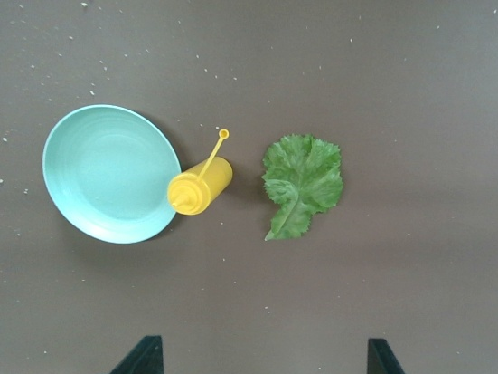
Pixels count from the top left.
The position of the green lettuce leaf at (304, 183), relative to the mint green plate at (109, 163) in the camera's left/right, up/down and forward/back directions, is 28 cm to the right, 3 cm down and 0 cm back.
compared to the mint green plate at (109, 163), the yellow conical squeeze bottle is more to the right in this shot.
